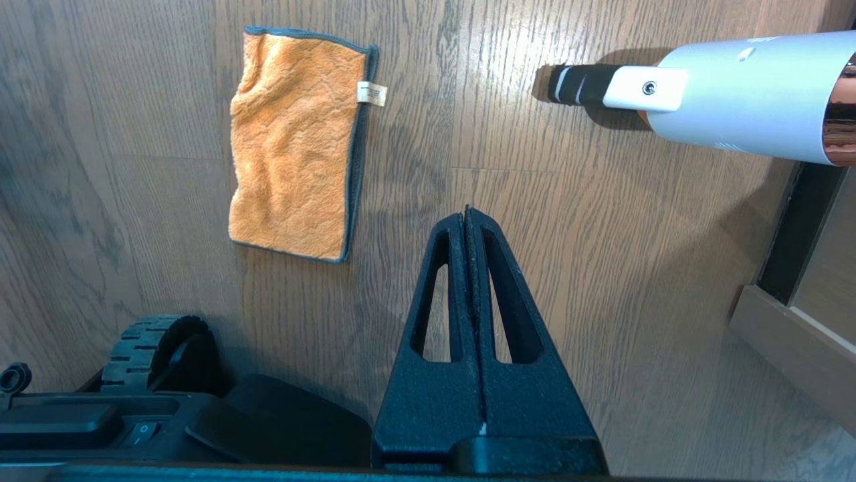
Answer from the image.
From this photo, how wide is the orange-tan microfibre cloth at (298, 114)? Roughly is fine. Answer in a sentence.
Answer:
The estimated width of the orange-tan microfibre cloth at (298, 114) is 14 cm.
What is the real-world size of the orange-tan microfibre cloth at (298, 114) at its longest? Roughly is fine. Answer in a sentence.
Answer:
Measured along its longest side, the orange-tan microfibre cloth at (298, 114) is about 24 cm.
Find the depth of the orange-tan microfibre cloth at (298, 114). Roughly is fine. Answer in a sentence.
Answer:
The orange-tan microfibre cloth at (298, 114) appears at a camera distance of 45 cm.
